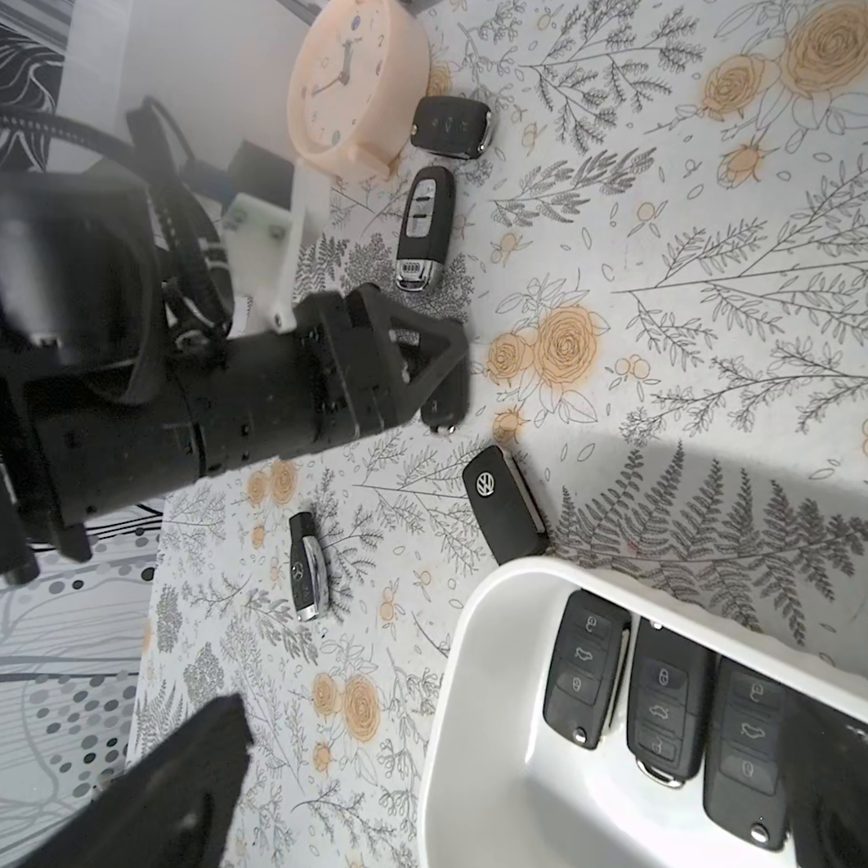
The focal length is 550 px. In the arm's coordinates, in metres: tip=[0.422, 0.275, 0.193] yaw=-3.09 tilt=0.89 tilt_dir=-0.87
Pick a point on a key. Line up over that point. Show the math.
Key: at (592, 630)
Where the gripper would land: (712, 641)
Offset right in the image ≈ -0.071 m
Offset up in the image ≈ -0.009 m
Image right, in the arm's axes = (cos(yaw), sin(yaw)) = (cos(-3.09), sin(-3.09)) = (-0.999, -0.052)
Image up, in the arm's axes = (-sin(yaw), cos(yaw)) = (0.052, -0.999)
Move = offset right × image right + offset up × image up = -0.071 × (-0.999, -0.052) + (-0.009) × (0.052, -0.999) = (0.070, 0.013) m
Goal = tip + move = (0.422, 0.275) + (0.070, 0.013) = (0.492, 0.288) m
Length of the move = √(0.070² + 0.013²) = 0.071 m
Lined up to begin with (within 0.02 m)? 0.071 ≥ 0.02, so no
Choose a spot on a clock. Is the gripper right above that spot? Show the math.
Clock: at (364, 64)
Where the gripper would land: (712, 641)
Offset right in the image ≈ -0.233 m
Offset up in the image ≈ 0.346 m
Image right, in the arm's axes = (cos(yaw), sin(yaw)) = (cos(-3.09), sin(-3.09)) = (-0.999, -0.052)
Image up, in the arm's axes = (-sin(yaw), cos(yaw)) = (0.052, -0.999)
Move = offset right × image right + offset up × image up = -0.233 × (-0.999, -0.052) + 0.346 × (0.052, -0.999) = (0.251, -0.334) m
Goal = tip + move = (0.422, 0.275) + (0.251, -0.334) = (0.673, -0.059) m
Length of the move = √(0.251² + (-0.334)²) = 0.418 m
Lined up (within 0.02 m)? 0.418 ≥ 0.02, so no
